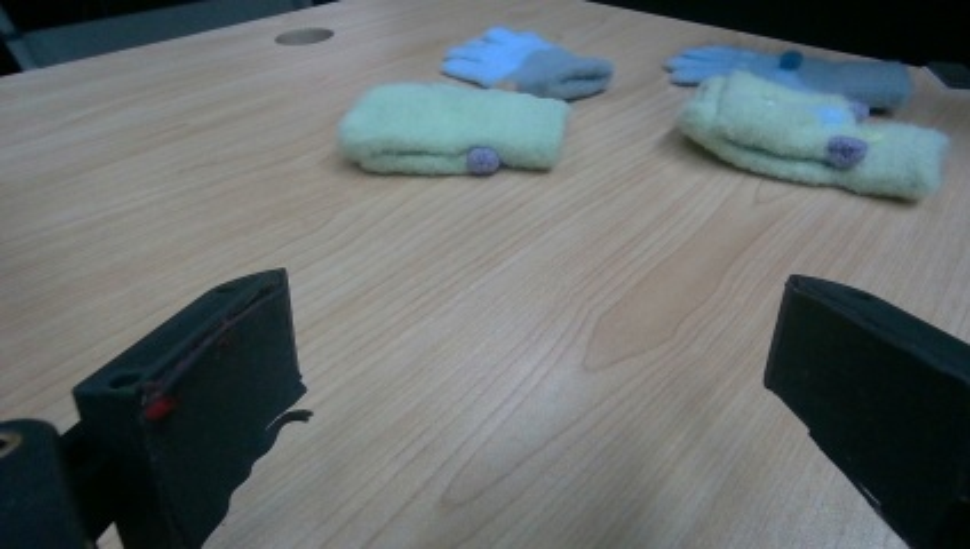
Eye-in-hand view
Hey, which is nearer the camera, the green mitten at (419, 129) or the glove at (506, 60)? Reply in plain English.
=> I'd say the green mitten.
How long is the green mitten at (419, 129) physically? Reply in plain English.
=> Estimated 10.6 cm.
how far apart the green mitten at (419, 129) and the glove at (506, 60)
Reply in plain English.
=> 13.4 cm
